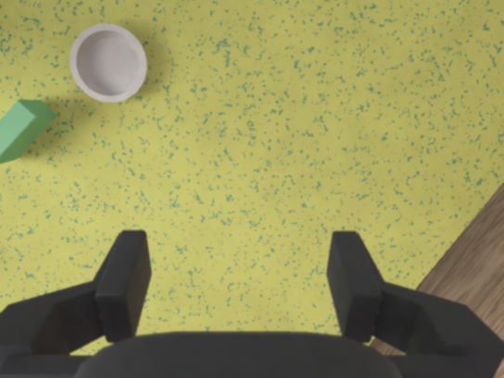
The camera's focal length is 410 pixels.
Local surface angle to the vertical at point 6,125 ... 90 deg
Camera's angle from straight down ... 12 deg
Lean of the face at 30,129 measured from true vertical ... 1 deg
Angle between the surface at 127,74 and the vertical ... 90 deg
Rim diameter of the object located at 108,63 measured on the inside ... 4.8 cm
